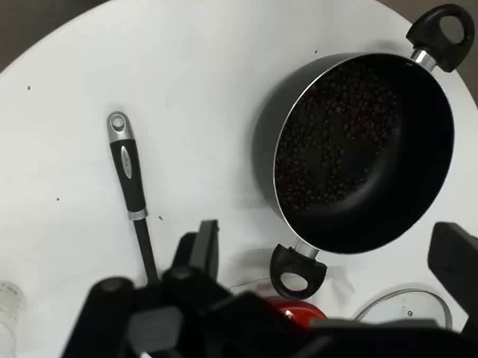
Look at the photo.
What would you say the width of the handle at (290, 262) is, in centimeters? ~7.4cm
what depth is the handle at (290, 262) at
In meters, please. ~0.515m
